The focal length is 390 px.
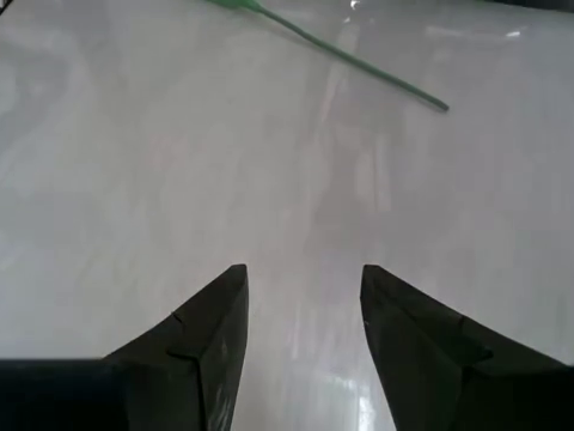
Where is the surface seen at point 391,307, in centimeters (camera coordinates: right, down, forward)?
(2.2, 1.9, 8.1)

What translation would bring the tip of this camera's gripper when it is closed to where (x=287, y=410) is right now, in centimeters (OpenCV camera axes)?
(-0.6, 7.4, 7.5)

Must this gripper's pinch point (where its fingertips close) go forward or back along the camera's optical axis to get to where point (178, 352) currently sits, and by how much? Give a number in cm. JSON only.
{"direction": "back", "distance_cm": 5.0}

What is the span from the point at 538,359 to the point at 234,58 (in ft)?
1.00

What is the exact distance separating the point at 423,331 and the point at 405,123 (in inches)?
9.61

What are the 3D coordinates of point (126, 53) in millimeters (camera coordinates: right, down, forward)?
(-130, -131, 306)

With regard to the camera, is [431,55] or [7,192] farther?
[431,55]

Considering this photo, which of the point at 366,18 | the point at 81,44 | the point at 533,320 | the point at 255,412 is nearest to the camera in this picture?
the point at 255,412

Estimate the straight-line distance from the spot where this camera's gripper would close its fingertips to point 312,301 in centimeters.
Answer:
10.8

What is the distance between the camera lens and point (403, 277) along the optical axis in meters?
0.23

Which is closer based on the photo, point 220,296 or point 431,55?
point 220,296

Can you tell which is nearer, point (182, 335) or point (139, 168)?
point (182, 335)

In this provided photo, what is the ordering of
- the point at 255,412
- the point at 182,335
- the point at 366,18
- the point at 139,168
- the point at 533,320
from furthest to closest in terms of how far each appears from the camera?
1. the point at 366,18
2. the point at 139,168
3. the point at 533,320
4. the point at 255,412
5. the point at 182,335

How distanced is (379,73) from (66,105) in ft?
0.79

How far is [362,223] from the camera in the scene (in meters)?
0.24

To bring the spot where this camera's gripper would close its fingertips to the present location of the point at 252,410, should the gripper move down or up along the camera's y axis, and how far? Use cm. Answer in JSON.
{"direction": "down", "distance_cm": 7.4}

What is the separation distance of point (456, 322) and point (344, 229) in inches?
6.58

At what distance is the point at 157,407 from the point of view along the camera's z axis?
0.04 meters

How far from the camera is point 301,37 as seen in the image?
331 millimetres

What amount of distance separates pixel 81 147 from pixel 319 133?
0.540ft

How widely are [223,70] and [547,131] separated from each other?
0.822 ft

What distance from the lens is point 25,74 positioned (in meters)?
0.29

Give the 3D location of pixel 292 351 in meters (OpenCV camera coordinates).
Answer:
(0.003, 0.070, 0.199)

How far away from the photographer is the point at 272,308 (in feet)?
0.69

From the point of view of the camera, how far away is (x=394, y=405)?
8.3 centimetres

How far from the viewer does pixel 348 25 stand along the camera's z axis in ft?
1.13

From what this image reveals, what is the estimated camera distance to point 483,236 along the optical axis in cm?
24.3
